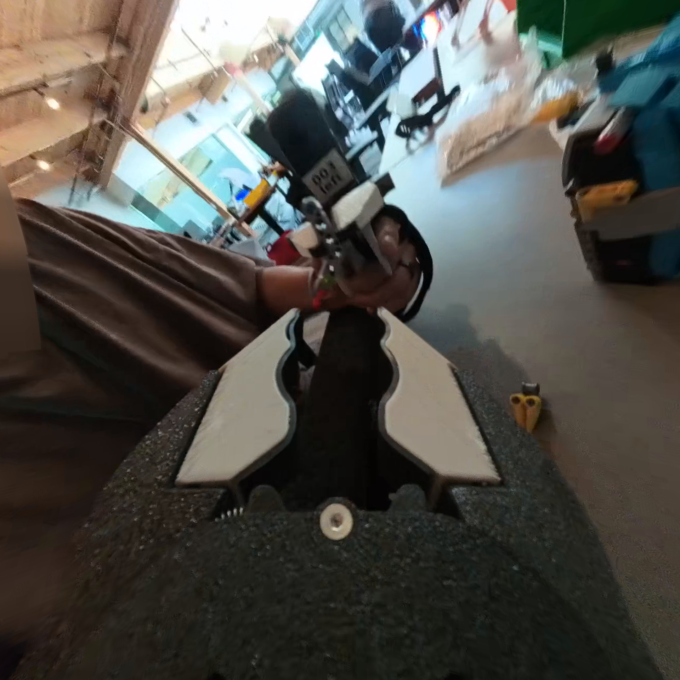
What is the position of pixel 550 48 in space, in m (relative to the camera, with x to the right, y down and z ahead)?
(0.257, -0.357, 0.349)

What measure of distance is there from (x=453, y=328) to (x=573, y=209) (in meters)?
0.12

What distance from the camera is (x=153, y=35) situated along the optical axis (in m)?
4.05

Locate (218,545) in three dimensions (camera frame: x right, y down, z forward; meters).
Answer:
(-0.021, 0.035, 0.048)

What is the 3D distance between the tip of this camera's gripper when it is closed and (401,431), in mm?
90

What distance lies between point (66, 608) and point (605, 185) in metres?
0.24

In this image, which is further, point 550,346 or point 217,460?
point 550,346

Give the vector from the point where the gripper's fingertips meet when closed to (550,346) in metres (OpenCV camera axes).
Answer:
(0.148, 0.020, 0.047)

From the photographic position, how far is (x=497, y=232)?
11.88 inches

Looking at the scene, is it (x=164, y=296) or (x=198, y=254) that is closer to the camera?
(x=164, y=296)

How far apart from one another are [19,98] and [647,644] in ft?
21.07

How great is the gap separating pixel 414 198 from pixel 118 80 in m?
6.68

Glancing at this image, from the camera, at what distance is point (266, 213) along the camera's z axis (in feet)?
11.20

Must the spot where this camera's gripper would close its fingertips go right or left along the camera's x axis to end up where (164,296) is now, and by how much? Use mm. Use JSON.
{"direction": "left", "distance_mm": 226}

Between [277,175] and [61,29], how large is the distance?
3384mm

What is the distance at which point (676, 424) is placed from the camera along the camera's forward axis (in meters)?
0.14

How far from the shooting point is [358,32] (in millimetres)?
4239

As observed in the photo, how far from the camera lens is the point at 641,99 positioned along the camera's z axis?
11.5cm

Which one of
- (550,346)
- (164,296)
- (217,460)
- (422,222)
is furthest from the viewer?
(422,222)

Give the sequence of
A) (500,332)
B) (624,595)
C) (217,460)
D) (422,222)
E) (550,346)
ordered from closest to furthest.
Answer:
(217,460)
(624,595)
(550,346)
(500,332)
(422,222)

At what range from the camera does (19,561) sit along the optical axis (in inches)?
8.31

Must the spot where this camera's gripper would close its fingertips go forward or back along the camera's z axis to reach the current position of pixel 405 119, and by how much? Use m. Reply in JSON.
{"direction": "forward", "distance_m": 0.512}

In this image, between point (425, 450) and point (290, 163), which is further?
point (290, 163)

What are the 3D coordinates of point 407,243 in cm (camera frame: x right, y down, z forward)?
(6.0, -8.5, 25.3)

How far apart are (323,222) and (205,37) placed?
24.568 ft

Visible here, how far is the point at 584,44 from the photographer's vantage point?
0.31m

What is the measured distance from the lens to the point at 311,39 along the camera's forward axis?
480.8cm
